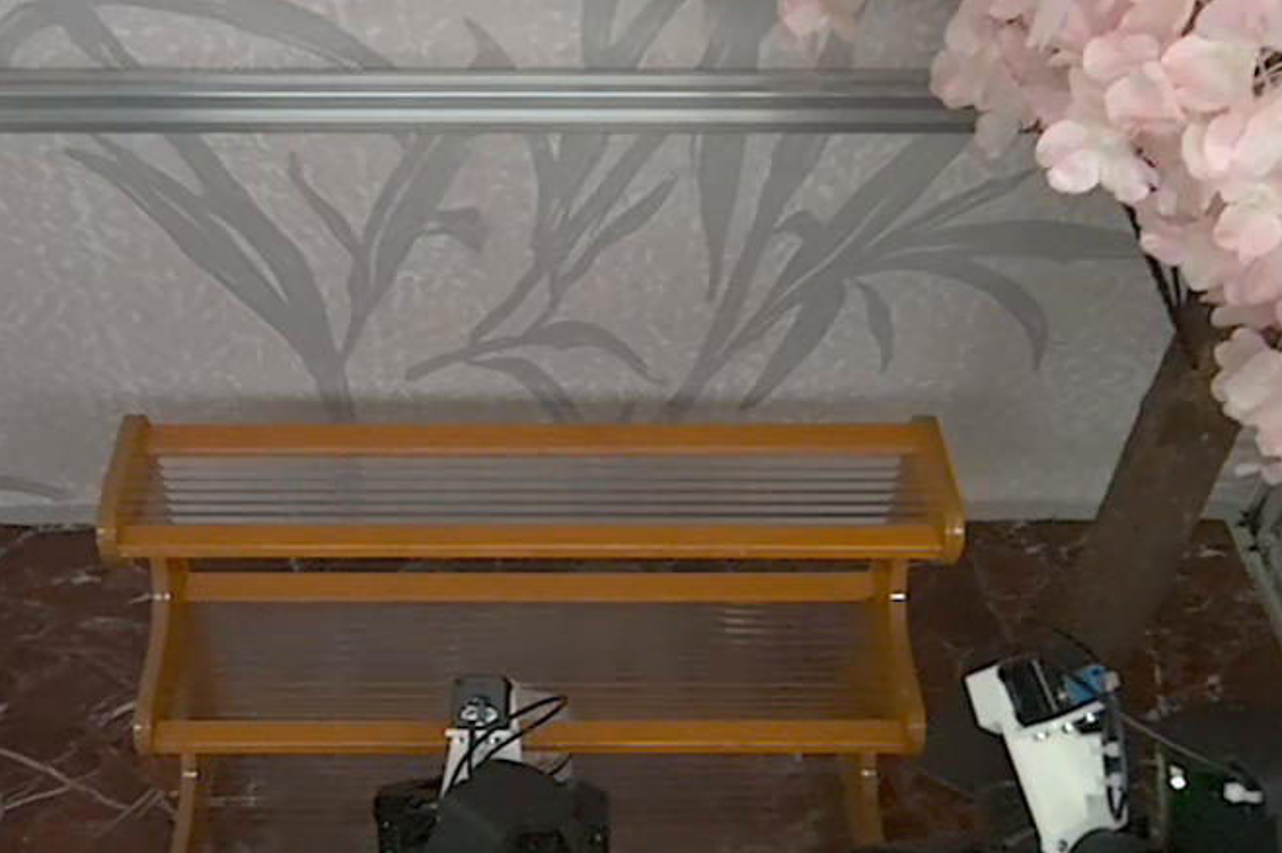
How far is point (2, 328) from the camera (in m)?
1.124
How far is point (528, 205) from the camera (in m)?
1.051
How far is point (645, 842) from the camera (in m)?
1.023
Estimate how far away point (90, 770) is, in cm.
107.4
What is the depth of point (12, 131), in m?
1.001
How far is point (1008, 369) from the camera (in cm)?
117.1
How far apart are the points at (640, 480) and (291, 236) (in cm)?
34.5
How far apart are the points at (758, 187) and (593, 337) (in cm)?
17.4
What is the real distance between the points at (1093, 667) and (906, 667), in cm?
27.5
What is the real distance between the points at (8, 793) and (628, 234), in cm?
62.0
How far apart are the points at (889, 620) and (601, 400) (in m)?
0.365
